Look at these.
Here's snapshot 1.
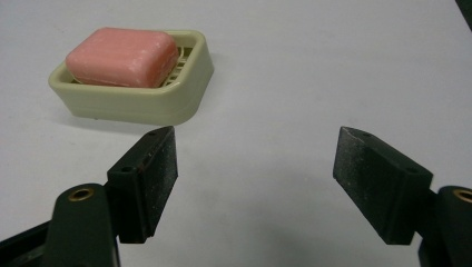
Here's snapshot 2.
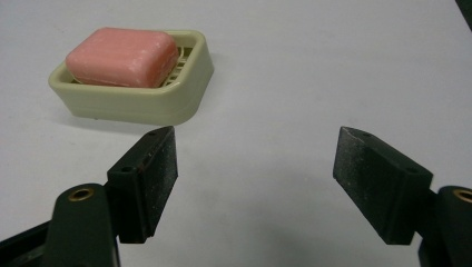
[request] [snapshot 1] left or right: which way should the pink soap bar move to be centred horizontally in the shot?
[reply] right
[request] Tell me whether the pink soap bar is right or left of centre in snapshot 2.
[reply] left
